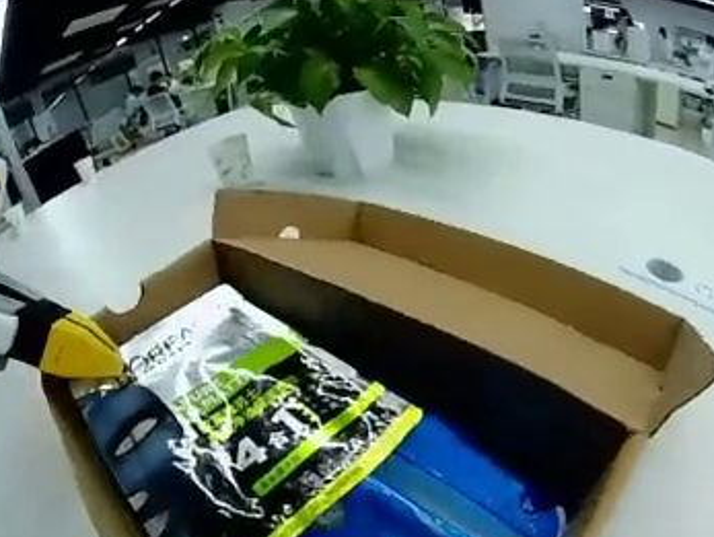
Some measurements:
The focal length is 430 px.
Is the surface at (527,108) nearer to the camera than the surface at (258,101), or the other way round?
the surface at (258,101)
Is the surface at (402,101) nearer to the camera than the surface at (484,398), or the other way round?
the surface at (484,398)
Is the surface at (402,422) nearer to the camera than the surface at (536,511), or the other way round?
the surface at (536,511)
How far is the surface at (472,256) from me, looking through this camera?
33.1 cm
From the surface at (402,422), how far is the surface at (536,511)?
6.7 cm
